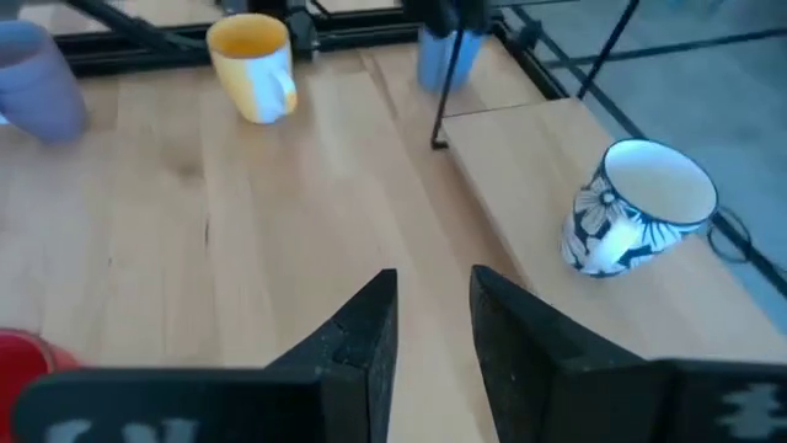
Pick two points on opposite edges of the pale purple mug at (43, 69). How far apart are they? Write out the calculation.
Actual span: about 11.9 cm
Edge pixels: (43, 28), (43, 142)
Span in the image = 142 - 28 = 114 px
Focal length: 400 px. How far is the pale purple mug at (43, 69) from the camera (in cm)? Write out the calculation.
Depth = focal length * actual span / span in the image = 400 * 11.9 / 114 = 41.8 cm
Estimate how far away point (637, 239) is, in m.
0.296
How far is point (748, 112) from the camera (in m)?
1.966
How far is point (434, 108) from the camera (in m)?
0.548
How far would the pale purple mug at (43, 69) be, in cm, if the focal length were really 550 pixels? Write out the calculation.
Depth = focal length * actual span / span in the image = 550 * 11.9 / 114 = 57.4 cm
